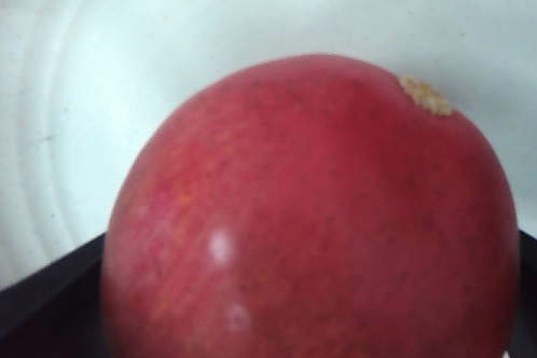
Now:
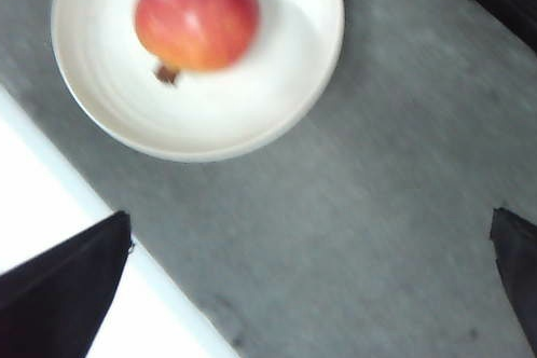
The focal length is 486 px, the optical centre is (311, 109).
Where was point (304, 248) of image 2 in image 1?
out of view
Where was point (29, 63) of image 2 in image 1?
out of view
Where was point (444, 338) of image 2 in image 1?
out of view
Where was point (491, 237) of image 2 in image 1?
on the gripper
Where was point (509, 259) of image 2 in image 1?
on the gripper
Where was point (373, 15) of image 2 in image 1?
out of view
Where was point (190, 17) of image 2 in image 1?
out of view
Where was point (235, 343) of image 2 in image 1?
out of view
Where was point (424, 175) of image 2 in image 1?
out of view
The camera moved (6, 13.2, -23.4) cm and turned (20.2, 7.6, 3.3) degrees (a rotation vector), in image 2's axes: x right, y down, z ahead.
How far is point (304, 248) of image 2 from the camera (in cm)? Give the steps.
Match in image 1: out of view, so can't triangulate
Depth by eye ≈ 34.4 cm
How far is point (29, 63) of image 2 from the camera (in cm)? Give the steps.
Match in image 1: out of view, so can't triangulate
Depth by eye ≈ 36.2 cm
